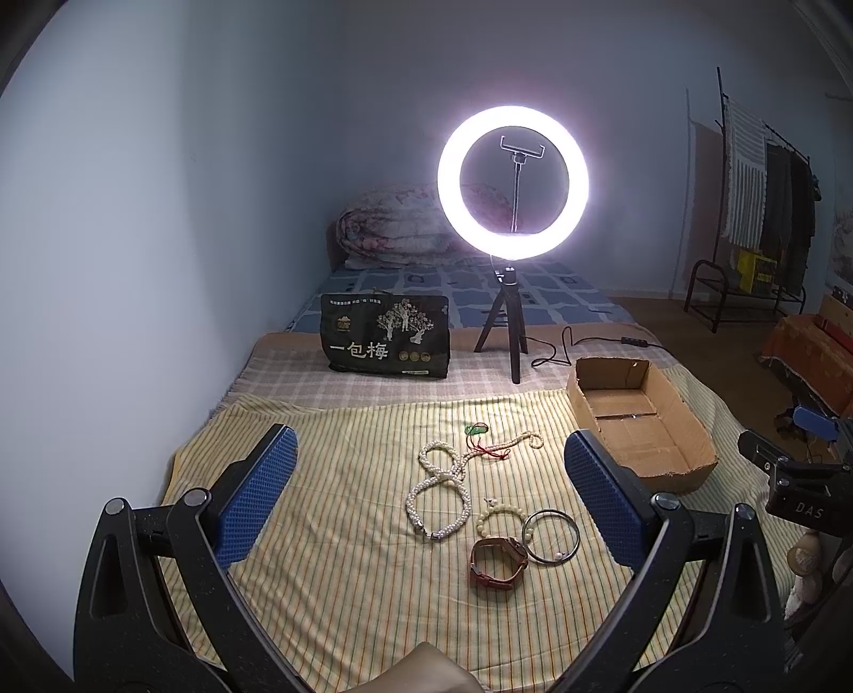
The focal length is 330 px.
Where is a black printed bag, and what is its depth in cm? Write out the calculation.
Pixel: (368, 333)
Edge pixels: (320, 332), (449, 337)
Apparent size = sqrt((449 - 320)^2 + (337 - 332)^2) = 129 px
Real size ≈ 23.6 cm
Depth = focal length * real size / apparent size = 330 * 23.6 / 129 = 60.4 cm
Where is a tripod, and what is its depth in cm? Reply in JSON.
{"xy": [507, 297], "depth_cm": 56.3}
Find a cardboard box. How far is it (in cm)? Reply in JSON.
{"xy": [638, 415], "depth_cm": 44.8}
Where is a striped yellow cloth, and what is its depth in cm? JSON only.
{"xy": [339, 578], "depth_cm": 25.9}
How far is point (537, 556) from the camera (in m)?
0.269
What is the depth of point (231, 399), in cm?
50.1
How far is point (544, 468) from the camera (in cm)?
38.5
